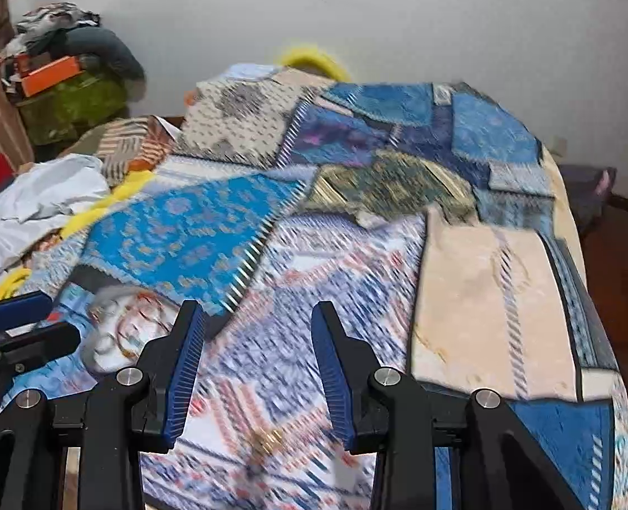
Prompt: the camera and pixel (412, 244) more than 9 inches apart? True or false?
Response: True

Prompt: Camera distance of pixel (147, 309)? (in inches) Round it.
Response: 11 inches

Prompt: How far does the camera sit from pixel (38, 190)? (in inches) Round it.
Response: 27 inches

Prompt: the depth at pixel (496, 322)? (in inches) Round it.
Response: 11 inches

